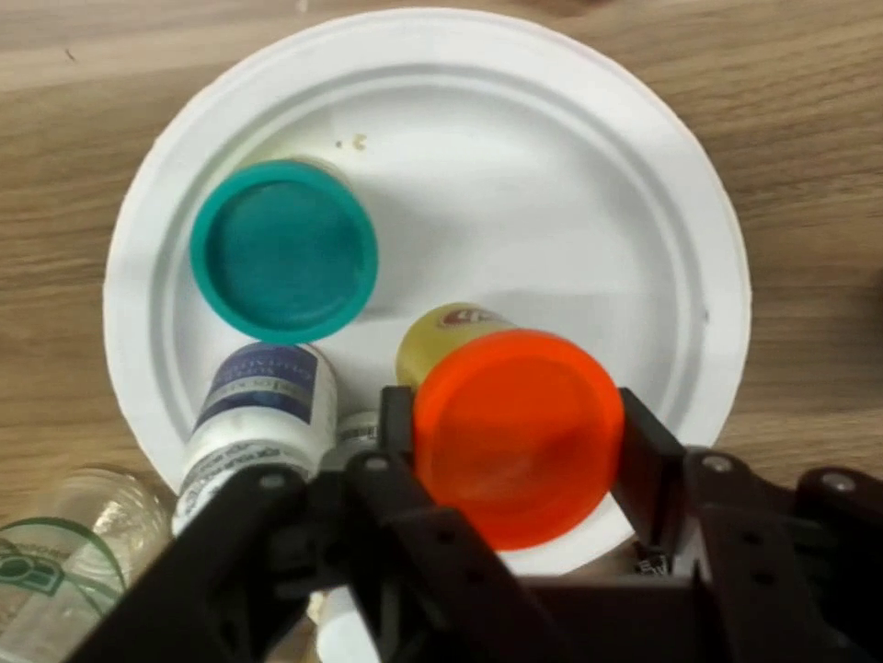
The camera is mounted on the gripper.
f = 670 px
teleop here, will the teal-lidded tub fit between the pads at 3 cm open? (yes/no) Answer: no
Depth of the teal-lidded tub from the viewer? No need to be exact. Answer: 19 cm
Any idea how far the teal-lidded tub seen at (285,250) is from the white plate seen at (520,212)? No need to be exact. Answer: 9 cm
